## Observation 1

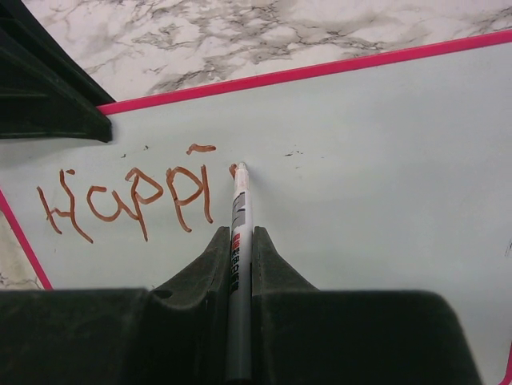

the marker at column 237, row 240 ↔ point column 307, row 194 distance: 8.4 centimetres
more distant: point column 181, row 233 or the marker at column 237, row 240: point column 181, row 233
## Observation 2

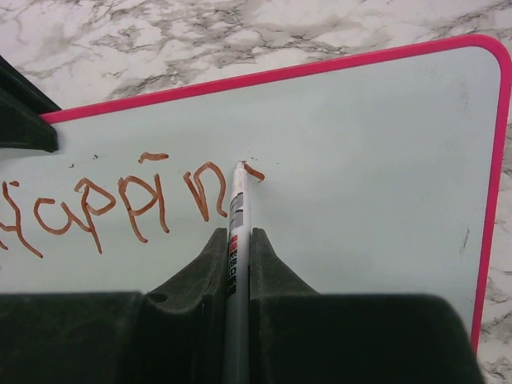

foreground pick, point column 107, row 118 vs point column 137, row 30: point column 107, row 118
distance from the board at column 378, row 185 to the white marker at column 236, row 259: 12.4 centimetres
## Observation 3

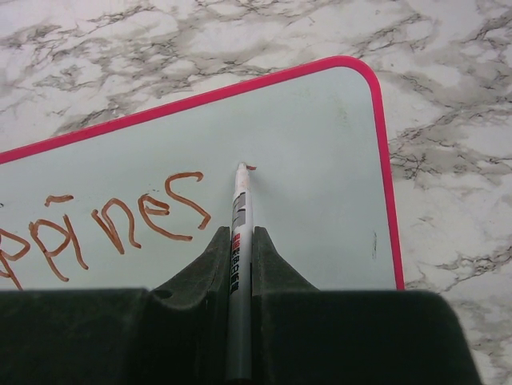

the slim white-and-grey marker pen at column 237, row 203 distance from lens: 16.1 centimetres
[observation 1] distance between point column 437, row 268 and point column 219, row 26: 39.3 centimetres
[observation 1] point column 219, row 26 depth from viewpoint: 42.5 centimetres
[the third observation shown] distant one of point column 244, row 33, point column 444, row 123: point column 244, row 33
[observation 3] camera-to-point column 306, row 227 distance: 20.9 centimetres
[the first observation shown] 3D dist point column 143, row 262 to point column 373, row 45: 35.6 centimetres
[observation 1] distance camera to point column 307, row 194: 19.7 centimetres
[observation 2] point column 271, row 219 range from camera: 20.6 centimetres
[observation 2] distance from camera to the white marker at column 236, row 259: 10.8 centimetres
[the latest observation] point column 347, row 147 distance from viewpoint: 19.3 centimetres
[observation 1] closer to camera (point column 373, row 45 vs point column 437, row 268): point column 437, row 268
